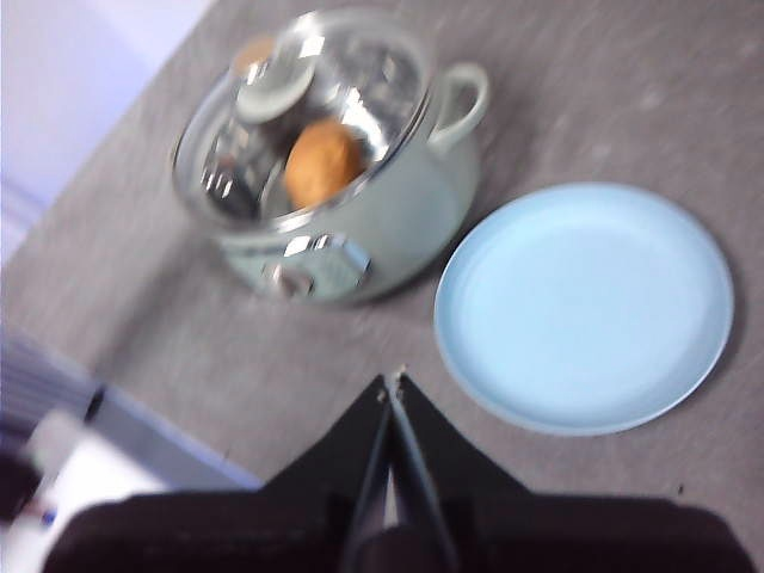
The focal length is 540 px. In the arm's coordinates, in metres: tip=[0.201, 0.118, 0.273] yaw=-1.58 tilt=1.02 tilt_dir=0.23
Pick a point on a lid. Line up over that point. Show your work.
Lid: at (351, 66)
Spot straight below the gripper: (537, 554)
Gap right in the picture ≈ -0.093 m
Gap up in the picture ≈ 0.385 m
Picture right, in the arm's axes = (cos(yaw), sin(yaw)) = (cos(-1.58), sin(-1.58)) = (-0.009, -1.000)
Picture up, in the arm's axes = (-sin(yaw), cos(yaw)) = (1.000, -0.009)
Move = gap right · picture right + gap up · picture up = -0.093 · (-0.009, -1.000) + 0.385 · (1.000, -0.009) = (0.386, 0.090) m
Goal = tip + move = (0.201, 0.118) + (0.386, 0.090) = (0.587, 0.208) m
Distance to move = √(0.386² + 0.090²) = 0.396 m
Lined up already (within 0.02 m)? 0.396 ≥ 0.02, so no
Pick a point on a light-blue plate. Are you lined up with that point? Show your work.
Light-blue plate: at (585, 303)
Spot straight below the gripper: (537, 554)
Gap right in the picture ≈ 0.061 m
Gap up in the picture ≈ 0.164 m
Picture right, in the arm's axes = (cos(yaw), sin(yaw)) = (cos(-1.58), sin(-1.58)) = (-0.009, -1.000)
Picture up, in the arm's axes = (-sin(yaw), cos(yaw)) = (1.000, -0.009)
Move = gap right · picture right + gap up · picture up = 0.061 · (-0.009, -1.000) + 0.164 · (1.000, -0.009) = (0.163, -0.062) m
Goal = tip + move = (0.201, 0.118) + (0.163, -0.062) = (0.364, 0.056) m
Distance to move = √(0.163² + (-0.062)²) = 0.174 m
Lined up (within 0.02 m)? 0.174 ≥ 0.02, so no
